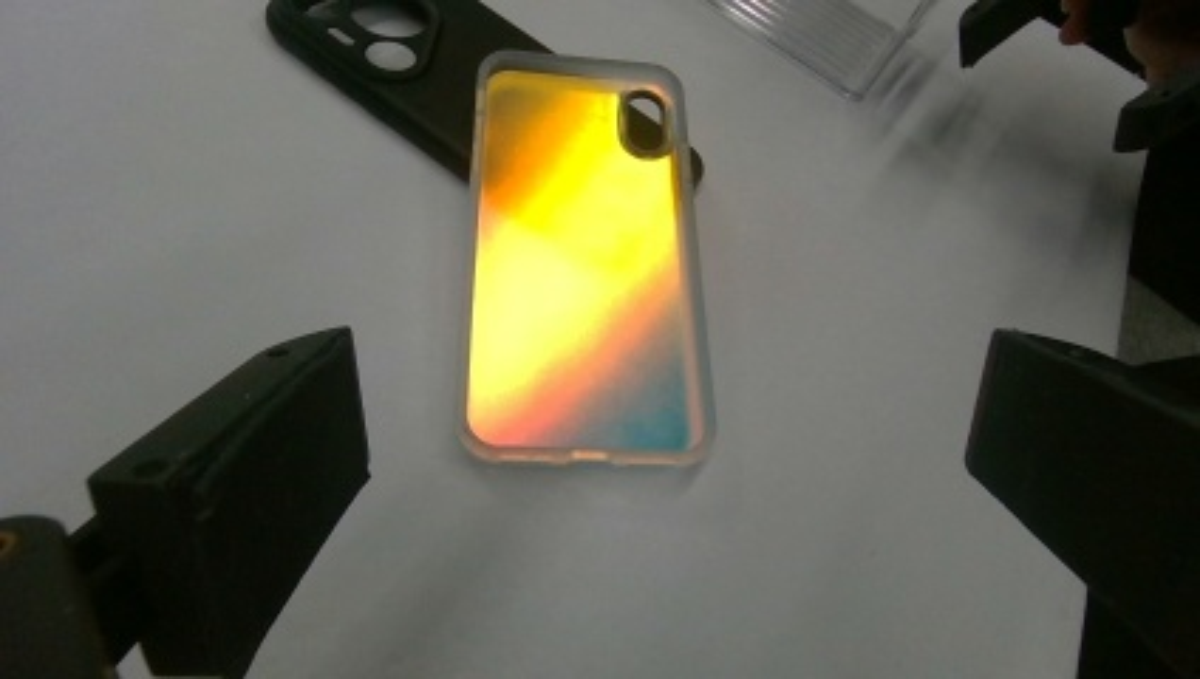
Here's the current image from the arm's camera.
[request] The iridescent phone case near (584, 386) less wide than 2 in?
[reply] Nope.
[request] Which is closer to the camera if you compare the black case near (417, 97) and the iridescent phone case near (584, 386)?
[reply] The iridescent phone case.
